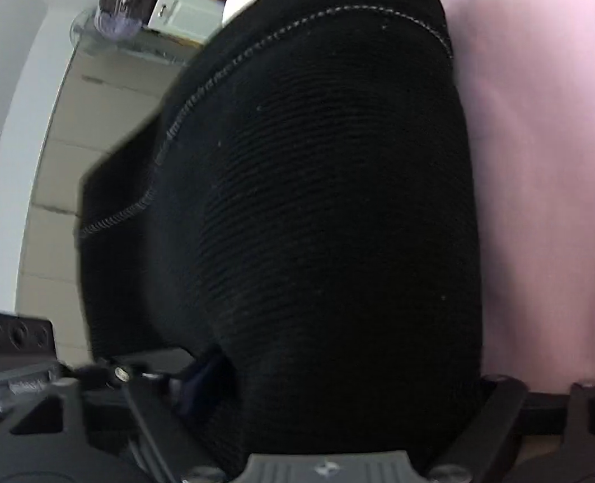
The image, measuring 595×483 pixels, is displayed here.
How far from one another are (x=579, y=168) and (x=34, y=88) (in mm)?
3241

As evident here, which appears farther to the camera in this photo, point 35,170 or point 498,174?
point 35,170

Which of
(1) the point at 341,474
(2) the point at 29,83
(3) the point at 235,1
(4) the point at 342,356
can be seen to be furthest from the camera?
(2) the point at 29,83

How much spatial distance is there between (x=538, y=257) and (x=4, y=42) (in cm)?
312.3

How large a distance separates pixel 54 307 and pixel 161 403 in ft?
10.217

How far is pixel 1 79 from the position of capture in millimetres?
2170

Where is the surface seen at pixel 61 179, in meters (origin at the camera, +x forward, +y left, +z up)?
(2.620, 1.672, 0.446)

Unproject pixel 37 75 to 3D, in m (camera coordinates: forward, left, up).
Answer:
(2.428, 1.884, 1.200)

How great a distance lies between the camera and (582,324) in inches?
3.67

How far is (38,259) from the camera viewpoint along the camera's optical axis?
101.05 inches

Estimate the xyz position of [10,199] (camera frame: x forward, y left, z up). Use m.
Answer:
(2.434, 2.018, 0.313)

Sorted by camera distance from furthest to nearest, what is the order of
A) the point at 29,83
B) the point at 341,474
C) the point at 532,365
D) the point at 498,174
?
the point at 29,83 → the point at 498,174 → the point at 532,365 → the point at 341,474

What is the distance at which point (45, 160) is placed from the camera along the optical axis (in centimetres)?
255.1

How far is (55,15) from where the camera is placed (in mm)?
2397

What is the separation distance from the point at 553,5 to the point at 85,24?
3.070 m

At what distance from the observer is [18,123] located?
95.06 inches

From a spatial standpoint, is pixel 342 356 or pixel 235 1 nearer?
pixel 342 356

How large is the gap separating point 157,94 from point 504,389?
320.4 cm

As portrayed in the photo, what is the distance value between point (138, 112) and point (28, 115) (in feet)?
2.769

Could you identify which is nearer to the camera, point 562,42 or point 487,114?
point 562,42

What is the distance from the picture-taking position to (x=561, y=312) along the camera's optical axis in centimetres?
10.0

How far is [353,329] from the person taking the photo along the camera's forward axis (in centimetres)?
8.0

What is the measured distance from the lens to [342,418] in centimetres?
7.6
